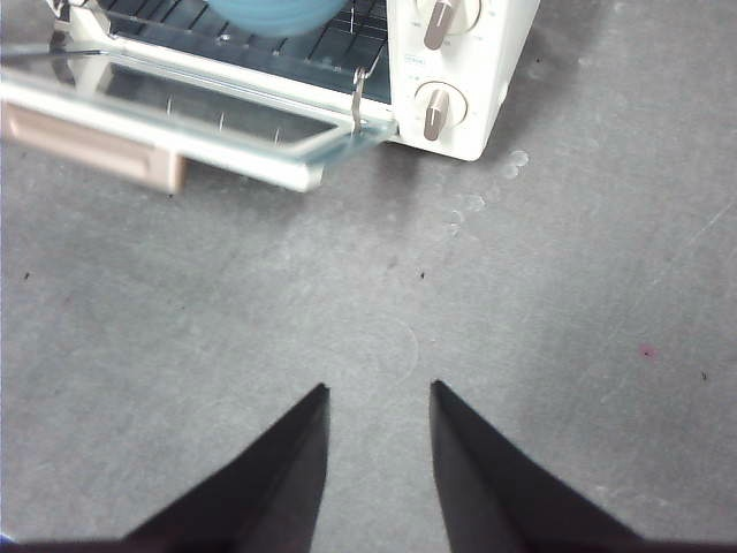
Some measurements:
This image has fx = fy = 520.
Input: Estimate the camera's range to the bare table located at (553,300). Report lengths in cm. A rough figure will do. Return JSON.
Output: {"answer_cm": 37}
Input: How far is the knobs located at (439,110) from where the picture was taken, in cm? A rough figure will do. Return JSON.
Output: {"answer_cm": 34}
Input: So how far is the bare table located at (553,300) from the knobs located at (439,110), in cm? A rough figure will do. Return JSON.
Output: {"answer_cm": 15}
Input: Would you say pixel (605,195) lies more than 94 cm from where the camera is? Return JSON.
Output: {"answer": false}
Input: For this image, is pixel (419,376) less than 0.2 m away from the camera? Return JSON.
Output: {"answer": false}
